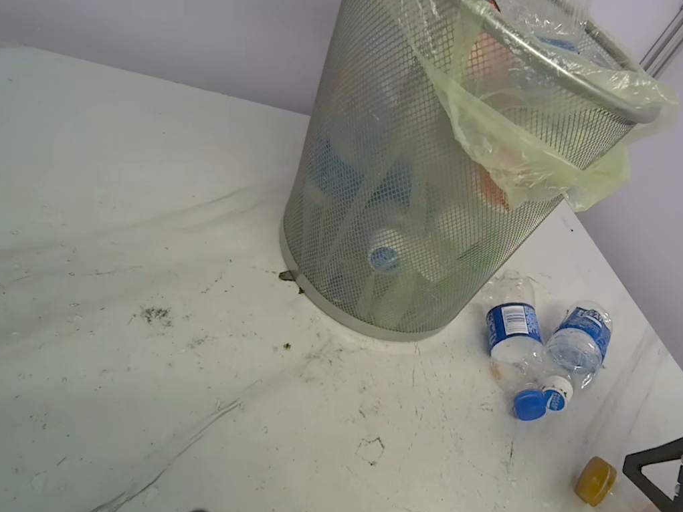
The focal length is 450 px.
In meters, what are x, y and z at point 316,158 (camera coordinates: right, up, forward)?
(-0.017, 0.075, 0.399)

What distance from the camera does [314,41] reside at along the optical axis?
0.613m

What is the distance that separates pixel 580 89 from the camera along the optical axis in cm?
24.0

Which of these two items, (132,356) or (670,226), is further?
(670,226)

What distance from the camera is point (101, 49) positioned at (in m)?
0.579

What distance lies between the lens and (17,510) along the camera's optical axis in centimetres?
28.5

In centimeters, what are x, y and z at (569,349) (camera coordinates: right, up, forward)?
(25.2, -9.7, 45.3)

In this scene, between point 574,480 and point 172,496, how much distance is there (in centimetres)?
35.3

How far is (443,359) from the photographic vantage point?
0.453 m

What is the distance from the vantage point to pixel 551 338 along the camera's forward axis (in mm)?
486

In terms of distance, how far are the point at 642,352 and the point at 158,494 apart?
2.037 feet

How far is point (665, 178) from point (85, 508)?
0.868m

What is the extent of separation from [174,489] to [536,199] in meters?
0.296

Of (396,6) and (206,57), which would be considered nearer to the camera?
(396,6)

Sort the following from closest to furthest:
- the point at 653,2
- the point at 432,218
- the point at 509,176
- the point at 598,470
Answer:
the point at 509,176 → the point at 432,218 → the point at 598,470 → the point at 653,2

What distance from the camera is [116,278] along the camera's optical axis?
15.71 inches

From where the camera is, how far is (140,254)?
420 mm

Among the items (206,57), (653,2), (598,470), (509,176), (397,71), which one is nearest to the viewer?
(509,176)

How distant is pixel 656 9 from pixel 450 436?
0.730m

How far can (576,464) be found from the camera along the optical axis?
1.363 ft

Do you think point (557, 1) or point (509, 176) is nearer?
point (509, 176)

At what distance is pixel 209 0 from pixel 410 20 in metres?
0.364

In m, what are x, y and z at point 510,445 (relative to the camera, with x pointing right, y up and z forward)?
(0.163, -0.173, 0.407)
